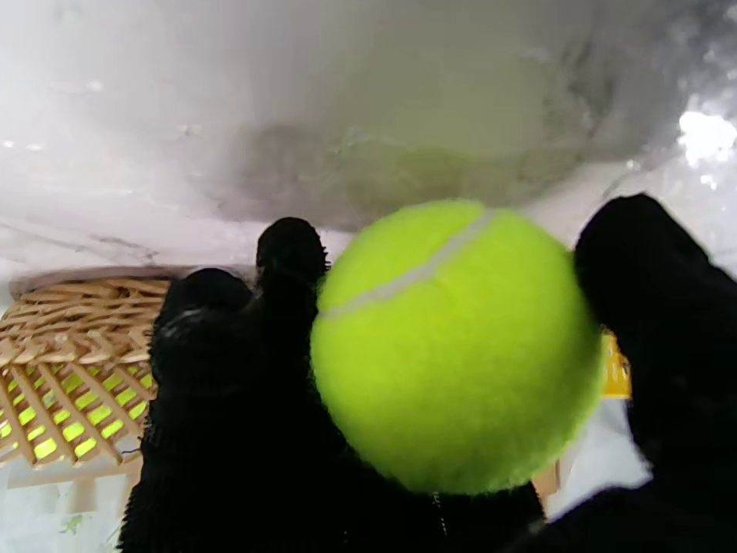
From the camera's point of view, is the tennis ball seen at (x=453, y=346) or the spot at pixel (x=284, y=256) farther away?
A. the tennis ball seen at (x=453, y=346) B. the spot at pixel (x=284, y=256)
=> B
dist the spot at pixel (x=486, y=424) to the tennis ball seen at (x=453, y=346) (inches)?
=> 0.6 in.
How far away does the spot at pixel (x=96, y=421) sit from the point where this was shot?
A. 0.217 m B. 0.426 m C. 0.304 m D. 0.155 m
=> D
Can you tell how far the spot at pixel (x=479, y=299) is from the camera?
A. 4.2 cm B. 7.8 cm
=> B
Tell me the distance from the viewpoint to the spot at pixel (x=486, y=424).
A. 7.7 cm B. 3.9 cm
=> A
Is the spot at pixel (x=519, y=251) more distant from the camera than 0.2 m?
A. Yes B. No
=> B
